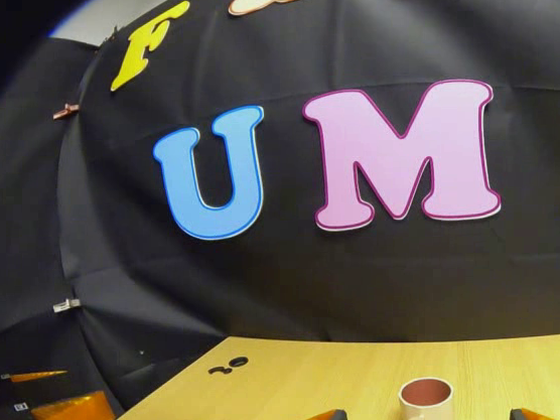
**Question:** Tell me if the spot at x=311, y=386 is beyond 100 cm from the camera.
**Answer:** no

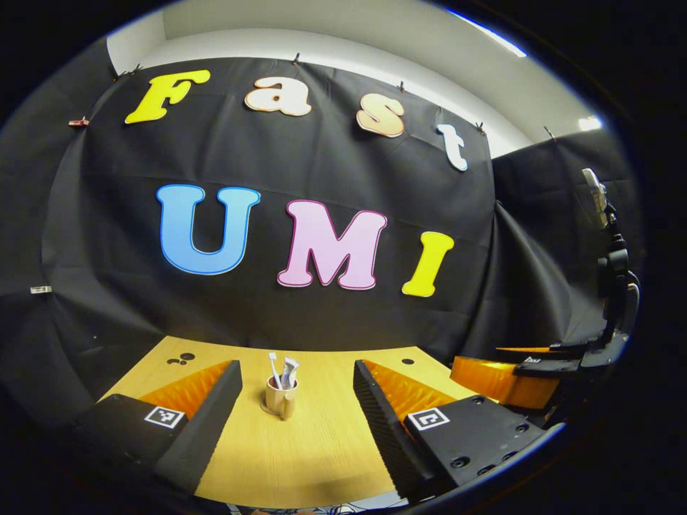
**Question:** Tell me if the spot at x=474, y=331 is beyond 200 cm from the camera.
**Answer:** no

